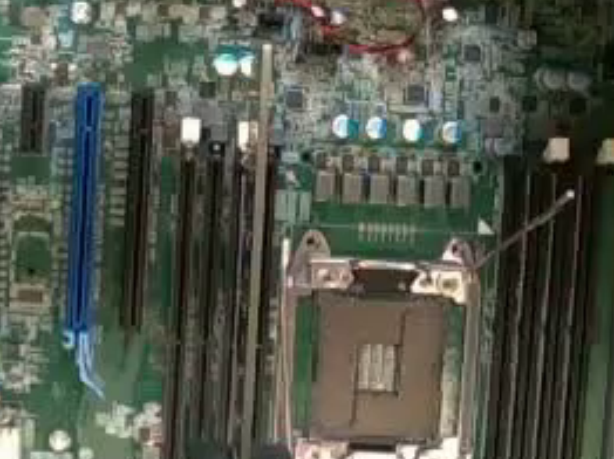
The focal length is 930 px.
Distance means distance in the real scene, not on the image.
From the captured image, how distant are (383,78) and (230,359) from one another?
0.122 meters

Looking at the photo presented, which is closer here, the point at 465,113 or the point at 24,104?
the point at 24,104

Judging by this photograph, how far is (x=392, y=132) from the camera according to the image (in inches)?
14.19

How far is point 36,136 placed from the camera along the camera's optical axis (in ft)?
1.082

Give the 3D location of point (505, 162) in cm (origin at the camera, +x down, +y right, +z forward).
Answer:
(-2.6, 7.4, 36.7)

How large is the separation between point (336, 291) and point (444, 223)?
4.9 cm

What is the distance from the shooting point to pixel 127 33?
13.41 inches

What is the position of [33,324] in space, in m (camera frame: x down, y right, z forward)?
(0.036, -0.104, 0.342)

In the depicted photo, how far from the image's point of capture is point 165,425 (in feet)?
1.150

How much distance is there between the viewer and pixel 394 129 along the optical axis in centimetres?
36.1

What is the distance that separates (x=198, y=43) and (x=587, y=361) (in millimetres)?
194

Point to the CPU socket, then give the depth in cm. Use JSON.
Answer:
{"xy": [373, 373], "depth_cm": 36.5}

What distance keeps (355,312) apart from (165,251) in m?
0.076

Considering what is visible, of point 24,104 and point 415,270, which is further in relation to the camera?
point 415,270

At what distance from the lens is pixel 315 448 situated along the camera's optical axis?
1.185 ft

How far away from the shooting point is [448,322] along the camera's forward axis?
369mm

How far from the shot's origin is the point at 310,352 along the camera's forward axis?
0.361 metres
